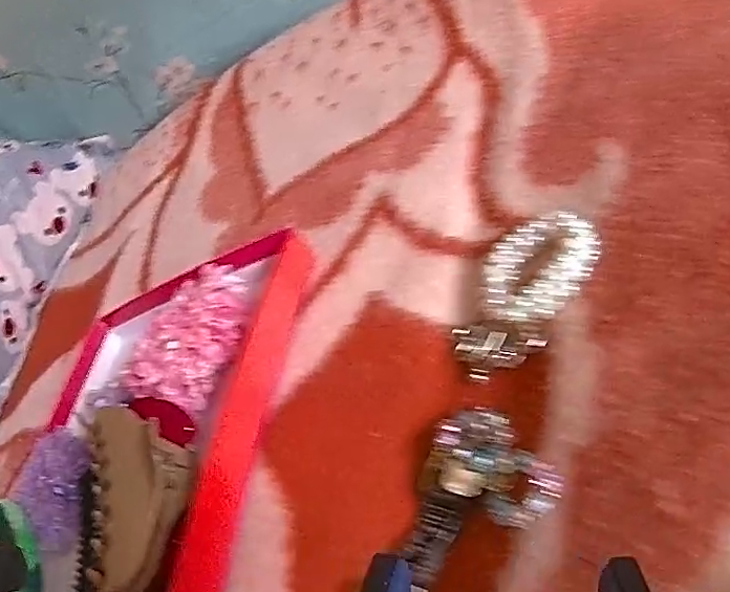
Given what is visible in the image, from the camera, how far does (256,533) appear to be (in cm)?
28.2

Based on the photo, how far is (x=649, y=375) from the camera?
8.24 inches

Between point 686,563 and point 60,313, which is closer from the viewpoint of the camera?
point 686,563

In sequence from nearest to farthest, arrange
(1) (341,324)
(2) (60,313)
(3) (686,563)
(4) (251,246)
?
(3) (686,563), (1) (341,324), (4) (251,246), (2) (60,313)

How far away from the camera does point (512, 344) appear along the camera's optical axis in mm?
277

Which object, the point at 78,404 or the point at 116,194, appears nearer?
the point at 78,404

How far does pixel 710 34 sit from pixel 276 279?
0.278 m

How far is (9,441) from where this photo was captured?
1.768 feet

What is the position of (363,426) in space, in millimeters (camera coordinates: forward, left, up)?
(291, 1, -59)

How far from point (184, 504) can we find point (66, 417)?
0.647 ft

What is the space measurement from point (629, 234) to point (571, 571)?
0.154 m

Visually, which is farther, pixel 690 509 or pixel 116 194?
pixel 116 194

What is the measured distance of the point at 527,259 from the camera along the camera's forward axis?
0.302 m

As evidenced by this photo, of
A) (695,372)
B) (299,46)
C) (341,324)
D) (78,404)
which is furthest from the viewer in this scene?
(299,46)

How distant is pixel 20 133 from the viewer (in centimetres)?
72.6

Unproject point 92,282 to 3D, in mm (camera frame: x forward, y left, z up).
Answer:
(608, 273, 22)

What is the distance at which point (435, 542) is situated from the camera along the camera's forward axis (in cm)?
23.6

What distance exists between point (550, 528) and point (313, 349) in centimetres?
17.9

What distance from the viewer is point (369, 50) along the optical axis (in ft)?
1.579

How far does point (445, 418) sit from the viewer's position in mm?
278

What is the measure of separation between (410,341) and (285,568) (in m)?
0.123

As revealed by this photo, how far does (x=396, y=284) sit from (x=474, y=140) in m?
0.111

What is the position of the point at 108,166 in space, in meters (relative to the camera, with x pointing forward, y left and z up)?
(0.717, 0.306, 0.160)
